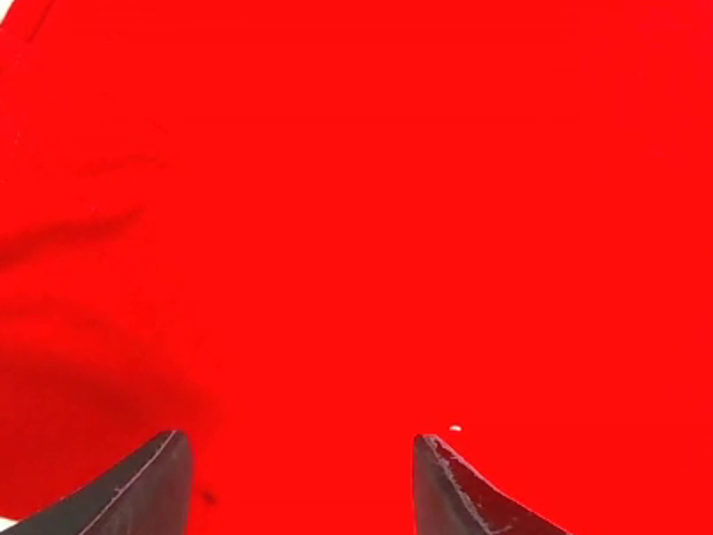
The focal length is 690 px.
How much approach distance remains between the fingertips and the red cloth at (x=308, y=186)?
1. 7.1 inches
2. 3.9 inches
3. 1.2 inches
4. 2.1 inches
2. 3.9 inches
